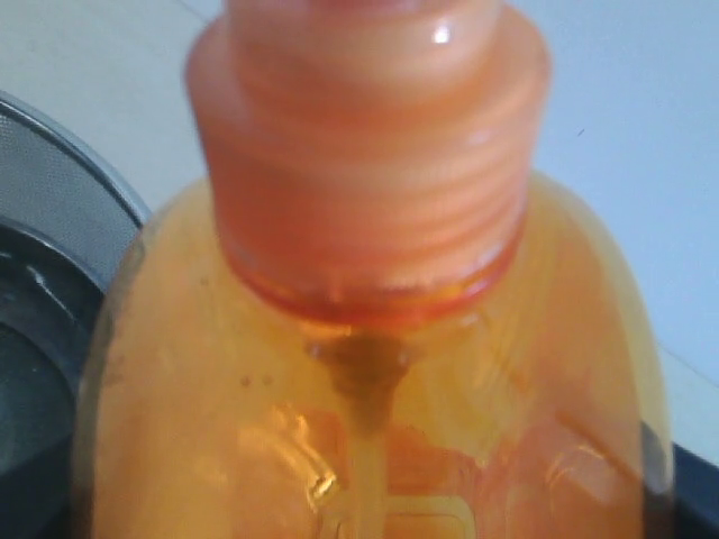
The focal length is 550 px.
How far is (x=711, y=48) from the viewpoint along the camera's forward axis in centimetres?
29.4

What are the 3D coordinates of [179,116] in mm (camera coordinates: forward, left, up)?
(312, 100, 73)

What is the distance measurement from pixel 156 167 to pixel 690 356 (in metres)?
0.350

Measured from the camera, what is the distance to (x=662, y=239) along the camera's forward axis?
1.158 ft

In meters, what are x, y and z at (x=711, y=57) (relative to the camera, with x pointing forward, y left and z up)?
(0.295, -0.187, 0.100)

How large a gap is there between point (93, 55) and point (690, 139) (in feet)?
1.102

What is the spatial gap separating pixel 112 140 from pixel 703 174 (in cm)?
32.7

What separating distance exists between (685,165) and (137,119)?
0.311m

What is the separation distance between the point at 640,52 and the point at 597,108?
0.039m

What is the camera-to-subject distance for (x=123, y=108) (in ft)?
0.964

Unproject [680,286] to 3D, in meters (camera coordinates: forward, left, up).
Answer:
(0.358, -0.206, -0.026)

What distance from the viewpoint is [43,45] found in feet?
0.950

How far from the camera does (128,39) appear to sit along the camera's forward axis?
12.63 inches

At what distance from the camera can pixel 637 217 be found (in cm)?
35.6

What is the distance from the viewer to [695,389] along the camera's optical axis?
368 millimetres

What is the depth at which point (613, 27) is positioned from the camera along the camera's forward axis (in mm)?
316

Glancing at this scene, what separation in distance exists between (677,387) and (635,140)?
167 millimetres

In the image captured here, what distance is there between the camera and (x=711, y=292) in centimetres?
34.9
